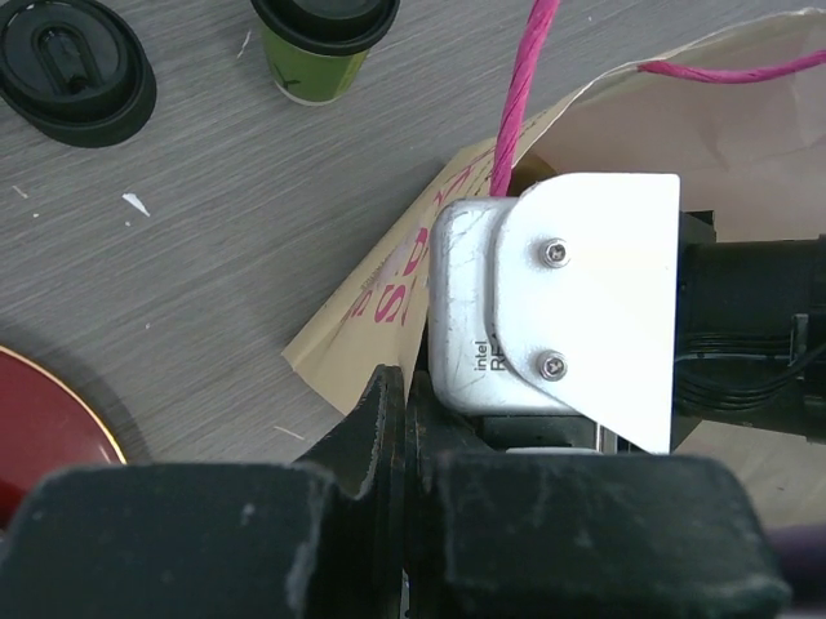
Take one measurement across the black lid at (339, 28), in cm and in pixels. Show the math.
True size ≈ 6.7 cm
Opposite edges: (270, 28), (387, 28)
Size in pixels = 387 − 270 = 117 px
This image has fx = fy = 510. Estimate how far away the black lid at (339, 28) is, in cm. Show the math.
Distance = focal length × true size ÷ size in pixels = 510 × 6.7 ÷ 117 = 29.2 cm
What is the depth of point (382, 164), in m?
0.403
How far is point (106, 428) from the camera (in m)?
0.320
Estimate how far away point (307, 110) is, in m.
0.389
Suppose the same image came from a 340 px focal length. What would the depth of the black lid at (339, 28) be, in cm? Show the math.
Distance = focal length × true size ÷ size in pixels = 340 × 6.7 ÷ 117 = 19.5 cm
